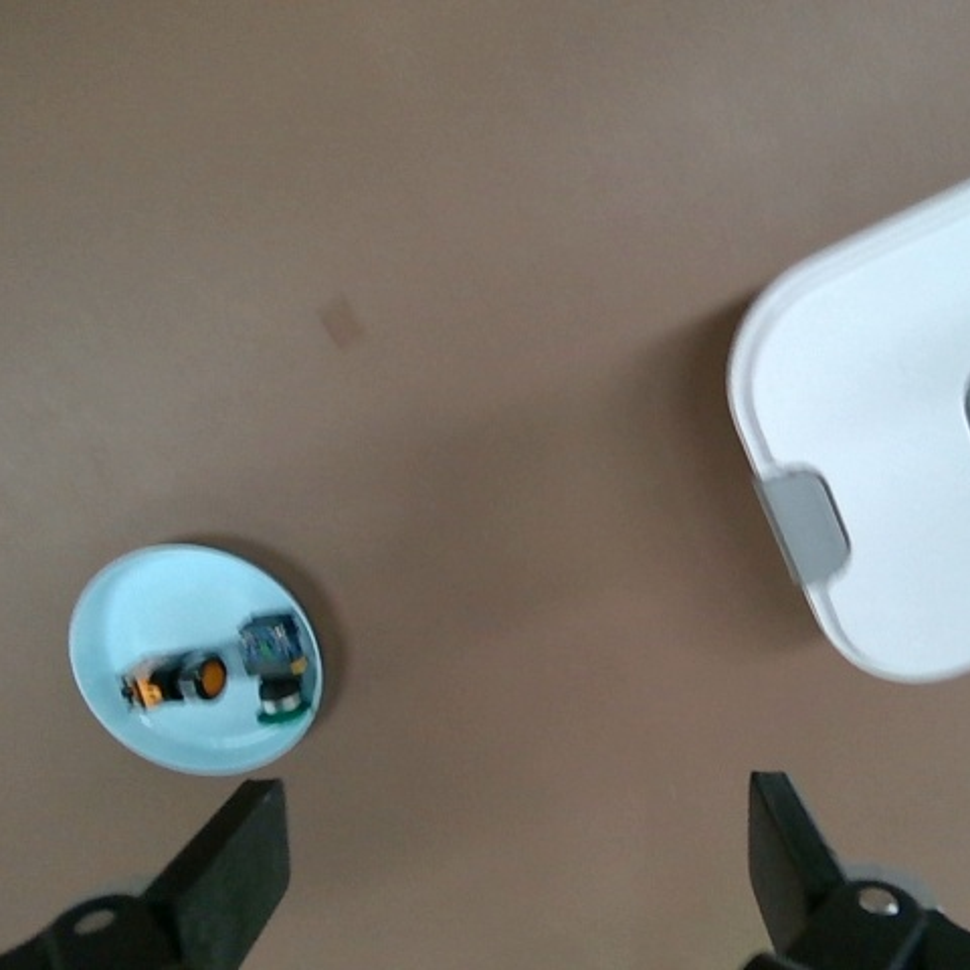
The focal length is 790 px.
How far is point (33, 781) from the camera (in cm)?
62.8
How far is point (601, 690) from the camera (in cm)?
60.1
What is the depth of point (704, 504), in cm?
56.0
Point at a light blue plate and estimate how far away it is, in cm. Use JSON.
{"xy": [168, 597], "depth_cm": 57.9}
